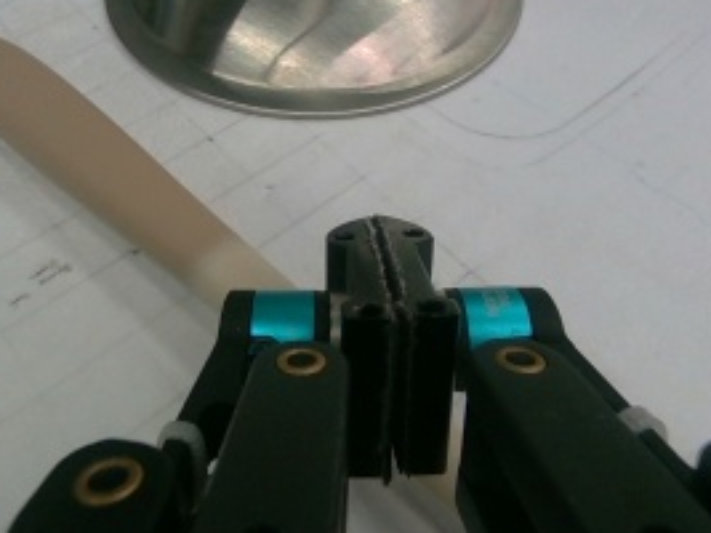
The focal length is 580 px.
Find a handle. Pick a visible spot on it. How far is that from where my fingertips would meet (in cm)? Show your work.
Where the fingertips would meet: at (359, 280), depth ≈ 11.2 cm
Handle: at (97, 169), depth ≈ 14.5 cm
Ahead = object depth - fingertip depth = 14.5 - 11.2 = 3.3 cm
Right of the fingertips ≈ -6.3 cm
Down from the fingertips ≈ -2.6 cm
Straight-line distance = √(ahead² + right² + down²) = √(3.3² + (-6.3)² + (-2.6)²) = 7.6 cm
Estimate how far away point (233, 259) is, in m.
0.124
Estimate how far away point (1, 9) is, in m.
0.199
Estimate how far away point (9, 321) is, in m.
0.134
